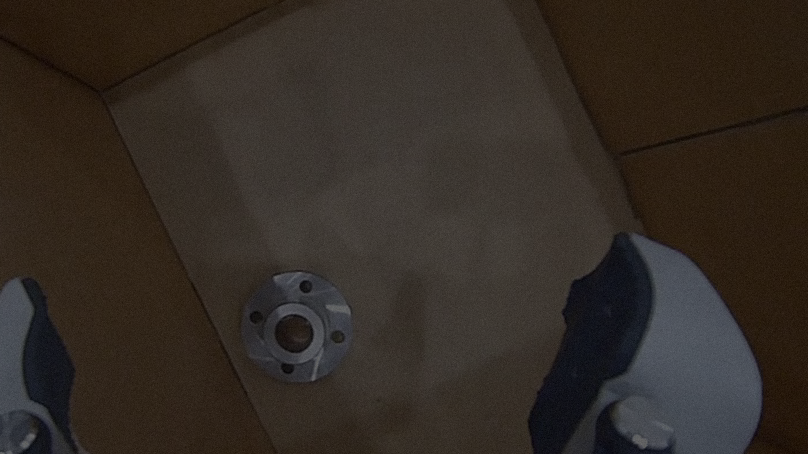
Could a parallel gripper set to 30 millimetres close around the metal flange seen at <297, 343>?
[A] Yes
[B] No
[B]
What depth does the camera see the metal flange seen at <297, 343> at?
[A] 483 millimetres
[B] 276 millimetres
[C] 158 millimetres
[B]
